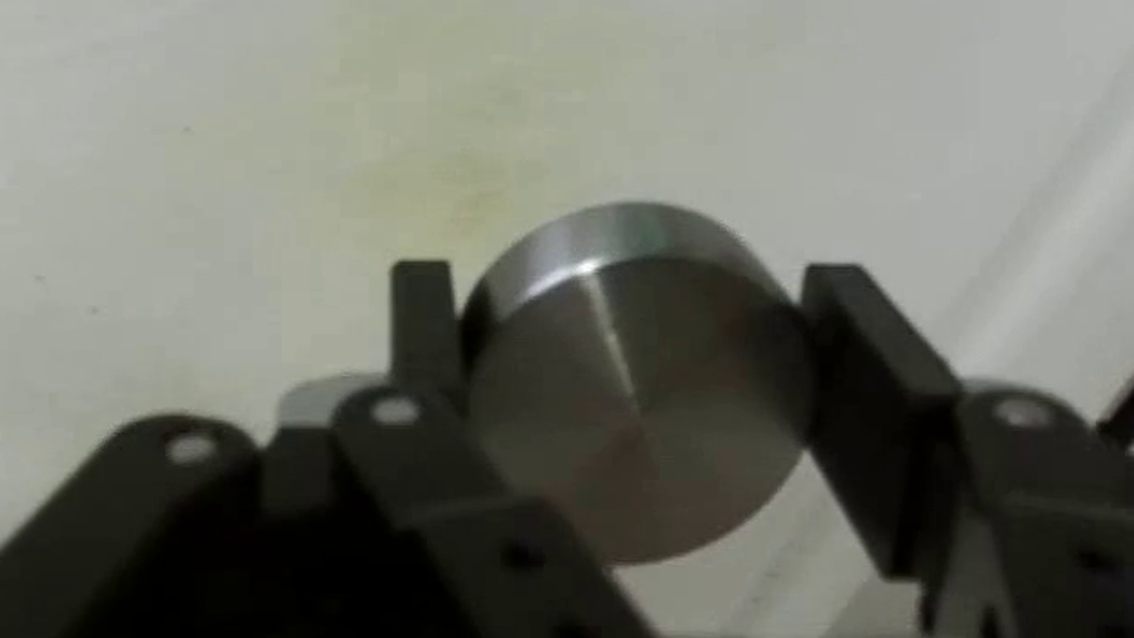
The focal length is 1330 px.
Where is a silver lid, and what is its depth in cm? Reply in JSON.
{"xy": [644, 406], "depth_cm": 15.6}
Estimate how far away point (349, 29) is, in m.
0.20
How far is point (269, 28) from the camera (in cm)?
19.5
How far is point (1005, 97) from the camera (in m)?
0.21
